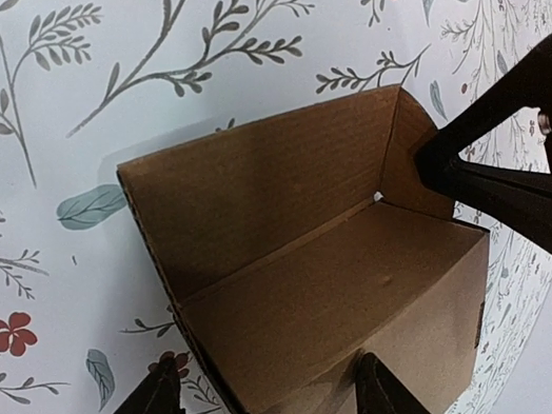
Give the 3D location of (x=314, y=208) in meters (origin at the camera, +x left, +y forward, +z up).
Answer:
(-0.015, 0.138, 0.000)

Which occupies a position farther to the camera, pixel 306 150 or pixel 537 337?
pixel 537 337

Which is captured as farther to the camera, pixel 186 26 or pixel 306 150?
pixel 306 150

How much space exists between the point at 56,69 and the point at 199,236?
0.071 meters

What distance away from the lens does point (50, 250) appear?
99 millimetres

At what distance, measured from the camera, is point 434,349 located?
0.121 m

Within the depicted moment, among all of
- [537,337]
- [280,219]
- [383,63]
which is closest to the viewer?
[280,219]

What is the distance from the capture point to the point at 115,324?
117 millimetres

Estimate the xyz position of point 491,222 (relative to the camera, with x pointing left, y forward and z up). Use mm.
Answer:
(-174, 255, -15)

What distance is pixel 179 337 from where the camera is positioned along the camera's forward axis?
13.2 cm

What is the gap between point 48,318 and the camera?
10.3 centimetres

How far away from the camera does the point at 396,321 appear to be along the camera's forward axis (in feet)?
0.330

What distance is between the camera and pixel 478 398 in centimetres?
38.9

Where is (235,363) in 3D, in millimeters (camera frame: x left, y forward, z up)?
(11, 96, -45)

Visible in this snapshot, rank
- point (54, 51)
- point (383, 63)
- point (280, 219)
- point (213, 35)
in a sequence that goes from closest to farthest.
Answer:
point (54, 51), point (213, 35), point (280, 219), point (383, 63)

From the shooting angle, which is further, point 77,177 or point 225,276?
point 225,276

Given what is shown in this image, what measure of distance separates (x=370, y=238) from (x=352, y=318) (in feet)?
0.132

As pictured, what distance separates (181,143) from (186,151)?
0.041 feet

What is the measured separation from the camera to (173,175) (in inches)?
4.15

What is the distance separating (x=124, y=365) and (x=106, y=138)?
0.085 m

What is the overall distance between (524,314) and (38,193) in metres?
0.537

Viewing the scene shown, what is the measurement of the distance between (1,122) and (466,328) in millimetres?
186

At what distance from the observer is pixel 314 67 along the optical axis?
13.6cm
